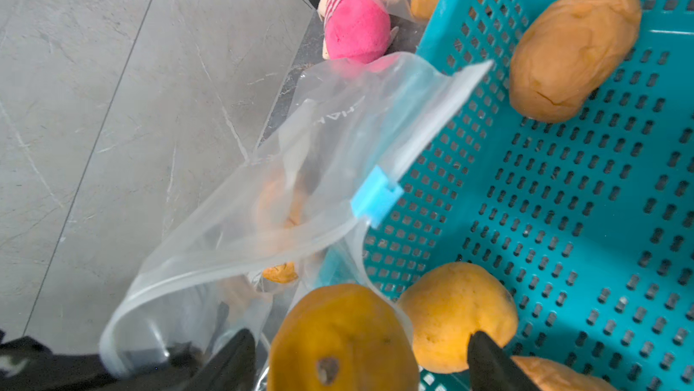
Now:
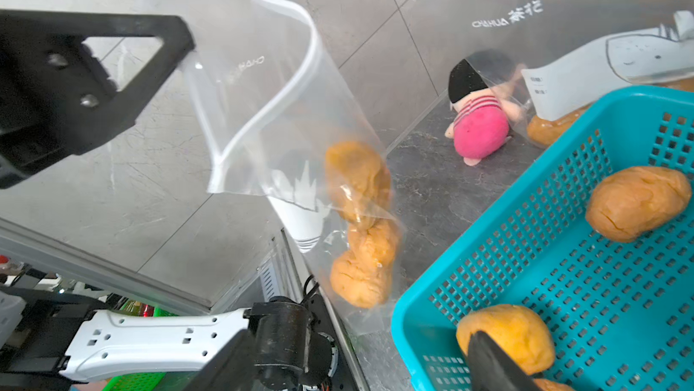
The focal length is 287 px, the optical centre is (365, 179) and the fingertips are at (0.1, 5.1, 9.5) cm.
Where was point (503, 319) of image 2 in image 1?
[439, 300]
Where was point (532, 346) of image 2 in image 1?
[485, 324]
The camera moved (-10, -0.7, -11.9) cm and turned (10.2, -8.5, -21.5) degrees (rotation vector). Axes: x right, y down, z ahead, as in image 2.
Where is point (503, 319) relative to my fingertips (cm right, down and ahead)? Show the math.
In image 1: (439, 300)
Lens distortion: small
Corrected for the turn = (439, 300) rotated by (-10.2, 8.5, 21.5) degrees = (428, 403)
Disparity in y = 403 - 319 = 84 px
Pixels from centre = 403 - 179 = 224 px
Depth = (focal length · move down - pixels from centre · move ahead) / disparity = (287 · (-0.7) - 224 · (-11.9)) / 84 = (-200.9 - (-2665.6)) / 84 = 2464.7 / 84 = 29.3 cm
Right of the camera ≈ 14.2 cm
Down from the camera ≈ 13.4 cm
Offset = (right, down, depth) - fingertips = (14.2, 13.4, 29.3) - (0.1, 5.1, 9.5) = (14.1, 8.3, 19.8) cm
If I closed now, would that point be between the fingertips? no
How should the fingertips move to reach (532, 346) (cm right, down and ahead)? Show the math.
In image 1: (485, 324)
Lens distortion: small
Corrected for the turn = (485, 324) rotated by (-10.2, 8.5, 21.5) degrees = (471, 460)
Disparity in y = 460 - 346 = 114 px
Pixels from centre = 460 - 179 = 281 px
Depth = (focal length · move down - pixels from centre · move ahead) / disparity = (287 · (-0.7) - 281 · (-11.9)) / 114 = (-200.9 - (-3343.9)) / 114 = 3143 / 114 = 27.6 cm
Right of the camera ≈ 16.2 cm
Down from the camera ≈ 15.1 cm
Offset = (right, down, depth) - fingertips = (16.2, 15.1, 27.6) - (0.1, 5.1, 9.5) = (16.1, 10.0, 18.1) cm
If I closed now, would that point be between the fingertips? no
